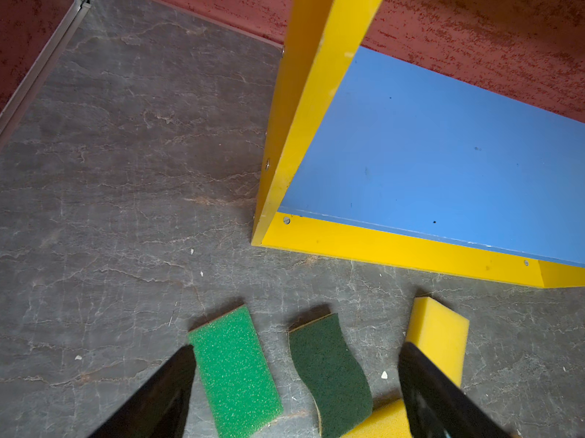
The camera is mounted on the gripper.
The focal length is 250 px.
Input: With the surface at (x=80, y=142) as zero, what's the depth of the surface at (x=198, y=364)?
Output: about -6 centimetres
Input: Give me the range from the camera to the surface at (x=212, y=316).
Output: about 30 centimetres
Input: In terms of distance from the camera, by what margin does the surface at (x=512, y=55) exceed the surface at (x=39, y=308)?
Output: about 16 centimetres
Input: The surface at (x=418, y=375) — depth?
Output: about 8 centimetres
